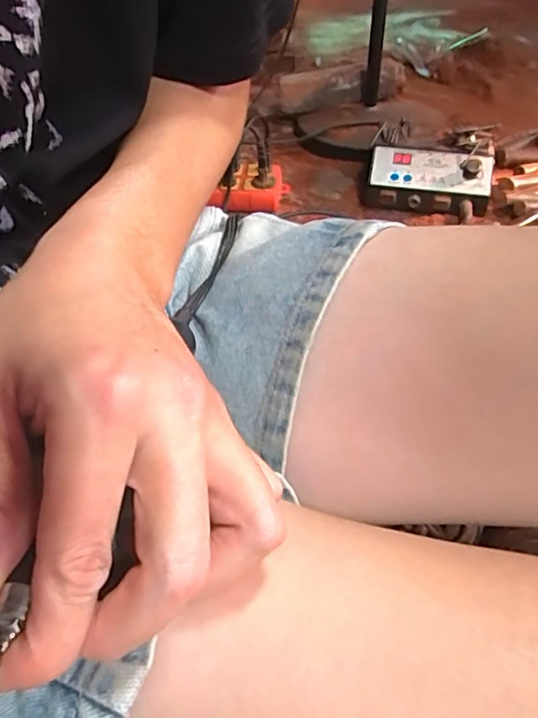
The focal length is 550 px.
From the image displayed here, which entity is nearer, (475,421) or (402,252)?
(475,421)

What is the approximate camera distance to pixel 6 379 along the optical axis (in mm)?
159

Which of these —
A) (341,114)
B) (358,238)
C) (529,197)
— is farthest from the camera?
(341,114)

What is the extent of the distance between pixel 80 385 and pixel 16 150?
0.429 ft

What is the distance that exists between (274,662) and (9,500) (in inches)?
3.42

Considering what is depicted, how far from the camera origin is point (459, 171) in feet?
2.596

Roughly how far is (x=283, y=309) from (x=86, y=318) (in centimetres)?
11.5

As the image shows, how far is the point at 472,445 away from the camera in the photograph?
0.689ft

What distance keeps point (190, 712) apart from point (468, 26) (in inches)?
87.53

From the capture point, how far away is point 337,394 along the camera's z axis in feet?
0.778

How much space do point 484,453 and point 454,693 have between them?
8.8 centimetres

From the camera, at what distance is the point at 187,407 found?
0.158 m

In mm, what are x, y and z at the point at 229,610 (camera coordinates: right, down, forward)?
(-11, 73, 162)

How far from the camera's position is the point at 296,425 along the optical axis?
24.5 cm

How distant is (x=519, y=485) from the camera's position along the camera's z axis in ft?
0.669

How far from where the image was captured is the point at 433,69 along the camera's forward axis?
4.121 ft

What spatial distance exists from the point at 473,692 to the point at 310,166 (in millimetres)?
945

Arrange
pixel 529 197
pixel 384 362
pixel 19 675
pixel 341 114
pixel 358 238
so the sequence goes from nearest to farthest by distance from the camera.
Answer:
pixel 19 675
pixel 384 362
pixel 358 238
pixel 529 197
pixel 341 114

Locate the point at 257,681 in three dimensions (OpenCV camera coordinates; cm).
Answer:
(-0.3, 8.7, 15.2)

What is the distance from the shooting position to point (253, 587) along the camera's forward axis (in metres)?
0.167

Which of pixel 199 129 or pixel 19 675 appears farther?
pixel 199 129

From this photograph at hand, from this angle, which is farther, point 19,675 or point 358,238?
point 358,238

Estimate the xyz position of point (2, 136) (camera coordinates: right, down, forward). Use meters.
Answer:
(-0.106, -0.088, 0.212)
